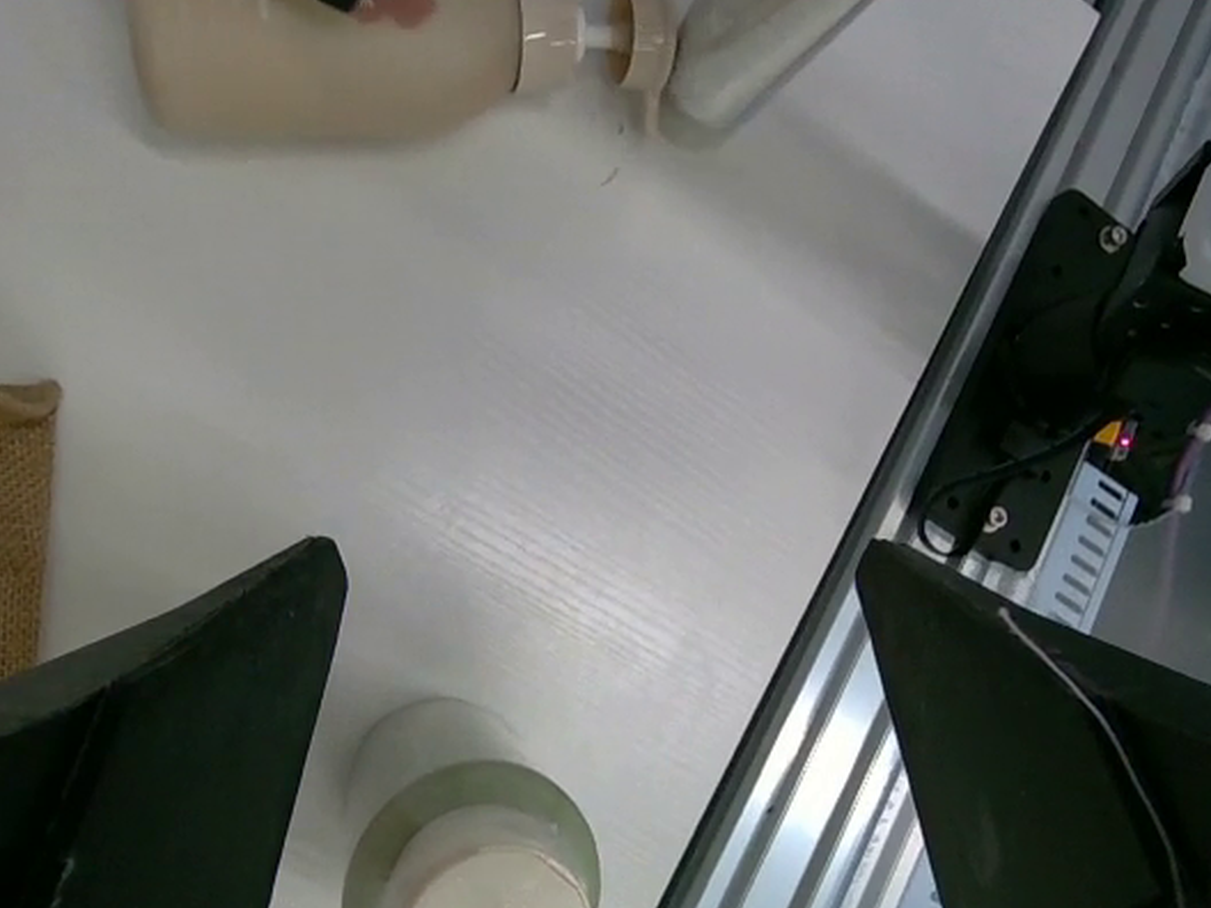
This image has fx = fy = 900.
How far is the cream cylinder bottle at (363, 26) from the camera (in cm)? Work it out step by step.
Physical size ≈ 19.3 cm
Edges: (129, 13), (628, 42)
Size in pixels = sqrt((628 - 129)^2 + (42 - 13)^2) = 500 px
Distance from the camera = focal length * physical size / size in pixels = 900 * 19.3 / 500 = 34.7 cm
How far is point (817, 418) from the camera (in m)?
0.42
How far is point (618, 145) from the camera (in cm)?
41.1
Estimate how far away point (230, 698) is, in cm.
10.7
